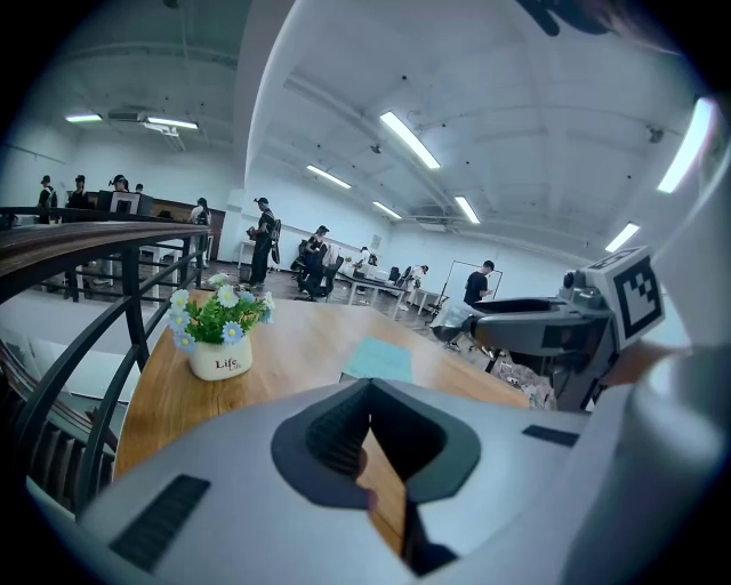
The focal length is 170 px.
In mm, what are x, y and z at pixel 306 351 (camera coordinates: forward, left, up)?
(447, 165, -163)

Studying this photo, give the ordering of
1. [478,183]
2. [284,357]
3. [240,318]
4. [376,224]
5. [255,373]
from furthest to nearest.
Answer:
1. [376,224]
2. [478,183]
3. [284,357]
4. [255,373]
5. [240,318]

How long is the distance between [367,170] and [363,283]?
3471 millimetres

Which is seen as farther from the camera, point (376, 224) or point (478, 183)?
point (376, 224)

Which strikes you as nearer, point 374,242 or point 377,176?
point 377,176

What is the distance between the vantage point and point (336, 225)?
5.587 m

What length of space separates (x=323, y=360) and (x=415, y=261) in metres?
5.831

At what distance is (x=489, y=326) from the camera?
0.135 m

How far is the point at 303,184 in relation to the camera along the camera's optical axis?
15.194 ft

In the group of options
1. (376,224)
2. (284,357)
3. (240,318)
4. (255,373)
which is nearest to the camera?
(240,318)

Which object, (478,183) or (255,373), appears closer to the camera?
(255,373)

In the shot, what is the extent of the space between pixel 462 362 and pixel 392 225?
21.210 ft

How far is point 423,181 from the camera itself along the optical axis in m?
3.600

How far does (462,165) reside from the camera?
283.0 cm

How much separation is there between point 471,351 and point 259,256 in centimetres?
465.6

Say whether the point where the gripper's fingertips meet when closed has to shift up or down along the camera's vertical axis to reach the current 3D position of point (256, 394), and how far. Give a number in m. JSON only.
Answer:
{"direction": "down", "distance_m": 0.131}

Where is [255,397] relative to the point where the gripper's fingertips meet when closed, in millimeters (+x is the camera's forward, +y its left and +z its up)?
(135, 204, -132)

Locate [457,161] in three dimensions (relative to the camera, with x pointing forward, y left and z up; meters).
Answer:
(2.787, -1.883, 2.707)

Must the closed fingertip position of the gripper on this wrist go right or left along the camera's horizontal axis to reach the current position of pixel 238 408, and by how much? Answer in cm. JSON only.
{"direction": "left", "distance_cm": 21.4}

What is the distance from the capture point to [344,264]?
9.694 ft

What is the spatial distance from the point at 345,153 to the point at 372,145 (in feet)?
5.686

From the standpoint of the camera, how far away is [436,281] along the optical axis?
5254 mm

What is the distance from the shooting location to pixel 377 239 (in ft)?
20.594

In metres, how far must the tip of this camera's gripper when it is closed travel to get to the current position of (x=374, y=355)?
0.376

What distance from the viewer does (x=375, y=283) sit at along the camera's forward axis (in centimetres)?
284.9

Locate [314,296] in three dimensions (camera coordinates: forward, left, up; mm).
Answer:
(2731, 840, -65)

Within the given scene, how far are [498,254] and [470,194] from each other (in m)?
1.854
